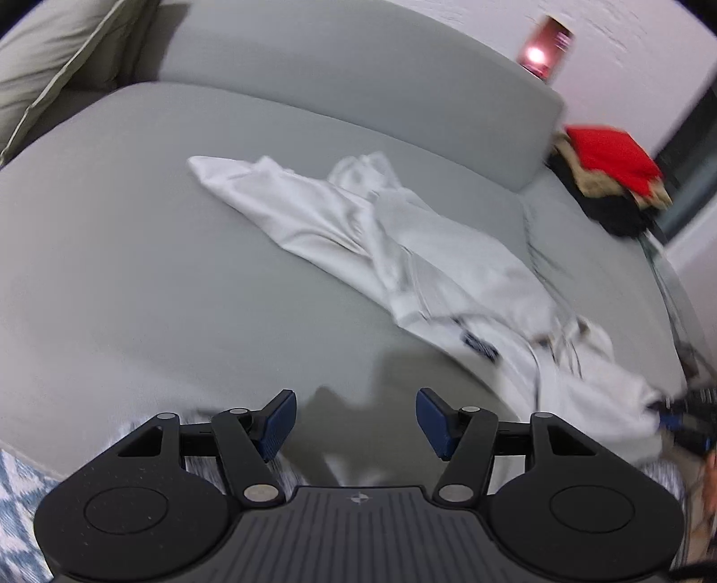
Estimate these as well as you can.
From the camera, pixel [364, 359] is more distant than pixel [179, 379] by 2.5 inches.
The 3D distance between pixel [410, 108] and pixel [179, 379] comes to 21.8 inches.
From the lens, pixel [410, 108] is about 19.7 inches away.
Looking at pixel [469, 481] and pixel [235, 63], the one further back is pixel [235, 63].
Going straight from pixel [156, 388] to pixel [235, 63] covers 22.9 inches.
